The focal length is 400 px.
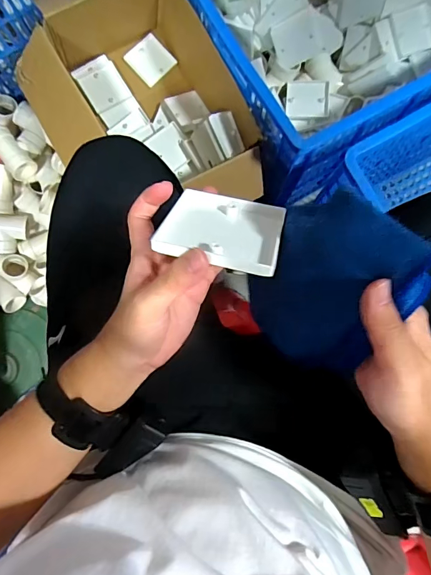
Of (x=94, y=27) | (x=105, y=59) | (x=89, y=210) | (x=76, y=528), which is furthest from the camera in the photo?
(x=105, y=59)

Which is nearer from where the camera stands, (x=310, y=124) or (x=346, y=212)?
(x=346, y=212)

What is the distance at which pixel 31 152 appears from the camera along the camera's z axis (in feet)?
2.822

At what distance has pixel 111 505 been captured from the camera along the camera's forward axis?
28.7 centimetres

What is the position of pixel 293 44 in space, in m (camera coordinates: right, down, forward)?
(0.154, -0.477, 0.786)

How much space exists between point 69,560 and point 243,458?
163 millimetres

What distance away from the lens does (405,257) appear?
23.6cm

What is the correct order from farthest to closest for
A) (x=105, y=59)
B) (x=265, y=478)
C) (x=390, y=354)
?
(x=105, y=59) > (x=265, y=478) > (x=390, y=354)

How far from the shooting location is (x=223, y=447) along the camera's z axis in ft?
1.187

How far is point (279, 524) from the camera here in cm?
29.8

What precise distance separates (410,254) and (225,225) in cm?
13.4

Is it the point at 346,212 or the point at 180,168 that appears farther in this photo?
the point at 180,168

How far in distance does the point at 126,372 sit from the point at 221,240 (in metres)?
0.127

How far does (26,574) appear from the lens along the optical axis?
22.4cm

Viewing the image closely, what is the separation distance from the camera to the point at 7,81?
2.871ft

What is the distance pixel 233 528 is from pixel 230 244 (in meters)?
0.202

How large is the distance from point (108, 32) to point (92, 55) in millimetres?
63

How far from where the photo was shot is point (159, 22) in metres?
0.811

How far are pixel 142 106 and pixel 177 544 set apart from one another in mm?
811

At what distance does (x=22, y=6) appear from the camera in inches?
29.11

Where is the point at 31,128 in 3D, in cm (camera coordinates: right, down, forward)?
(-40.0, -34.6, 87.0)

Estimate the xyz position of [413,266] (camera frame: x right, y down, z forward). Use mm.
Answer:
(117, -12, 236)

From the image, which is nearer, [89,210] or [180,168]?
[89,210]
